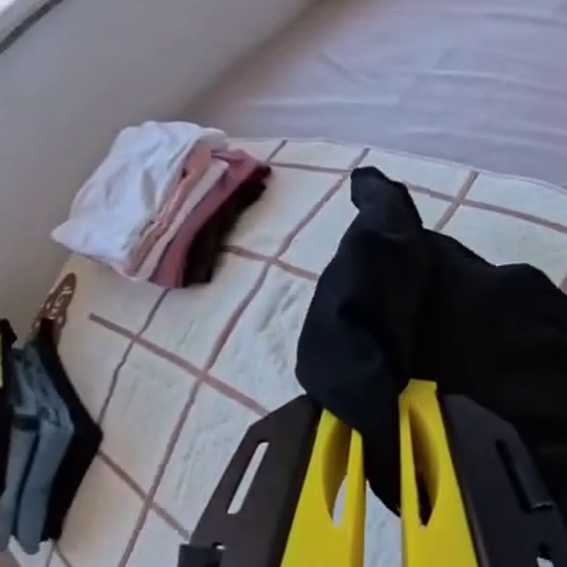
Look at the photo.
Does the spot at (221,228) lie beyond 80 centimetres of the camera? no
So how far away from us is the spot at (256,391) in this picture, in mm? 450 millimetres
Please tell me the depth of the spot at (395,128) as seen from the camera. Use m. 0.625 metres
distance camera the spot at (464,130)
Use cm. 56.3 centimetres
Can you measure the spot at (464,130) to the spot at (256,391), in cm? 49.7 centimetres
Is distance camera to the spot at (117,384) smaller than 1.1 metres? yes
